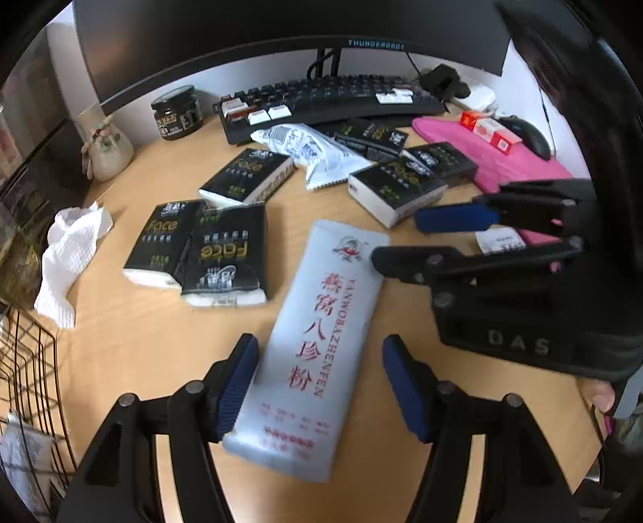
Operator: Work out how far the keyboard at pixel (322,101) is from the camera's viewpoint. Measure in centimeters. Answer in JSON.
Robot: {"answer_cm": 24.1}
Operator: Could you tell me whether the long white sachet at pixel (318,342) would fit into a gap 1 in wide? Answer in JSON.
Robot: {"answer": false}
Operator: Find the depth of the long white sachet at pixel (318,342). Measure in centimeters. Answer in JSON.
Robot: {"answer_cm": 11.8}
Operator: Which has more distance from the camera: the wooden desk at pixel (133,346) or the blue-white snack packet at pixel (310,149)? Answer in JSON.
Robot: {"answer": "blue-white snack packet"}
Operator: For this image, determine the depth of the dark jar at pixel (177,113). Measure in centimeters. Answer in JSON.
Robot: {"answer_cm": 23.2}
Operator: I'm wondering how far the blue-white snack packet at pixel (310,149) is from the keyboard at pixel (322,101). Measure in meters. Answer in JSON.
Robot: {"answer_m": 0.123}
